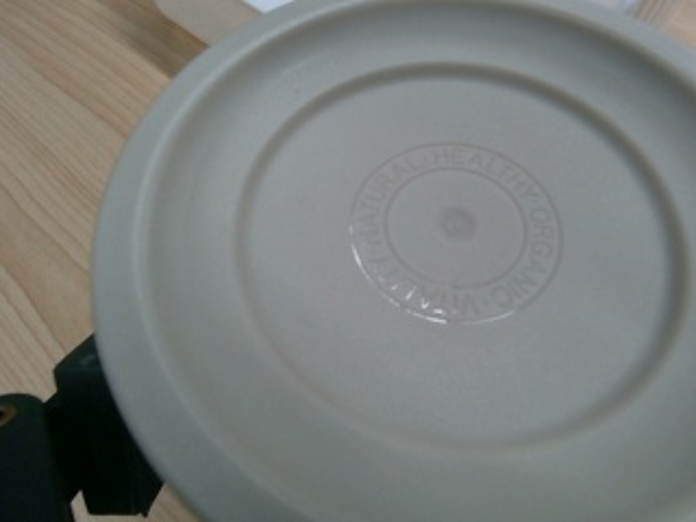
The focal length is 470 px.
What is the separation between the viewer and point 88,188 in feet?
0.643

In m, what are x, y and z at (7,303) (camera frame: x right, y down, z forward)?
(-0.117, 0.015, 0.170)

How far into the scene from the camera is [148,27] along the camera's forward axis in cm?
25.1

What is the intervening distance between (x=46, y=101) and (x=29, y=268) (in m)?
0.091

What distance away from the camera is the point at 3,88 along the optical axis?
0.748ft

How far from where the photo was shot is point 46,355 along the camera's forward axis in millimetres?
160

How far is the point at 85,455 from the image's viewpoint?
65 mm

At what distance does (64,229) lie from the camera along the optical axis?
186mm

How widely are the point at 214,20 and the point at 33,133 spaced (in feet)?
0.303

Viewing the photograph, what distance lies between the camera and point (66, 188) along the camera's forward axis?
0.645 feet

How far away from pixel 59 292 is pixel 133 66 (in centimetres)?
12.2

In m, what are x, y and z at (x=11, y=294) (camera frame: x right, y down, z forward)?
(-0.117, 0.012, 0.172)

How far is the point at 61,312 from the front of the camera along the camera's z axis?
6.62 inches

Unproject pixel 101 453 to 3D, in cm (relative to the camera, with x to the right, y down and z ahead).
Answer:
(-3.3, 2.6, 6.5)

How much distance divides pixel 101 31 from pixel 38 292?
151 mm

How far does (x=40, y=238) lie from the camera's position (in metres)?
0.184
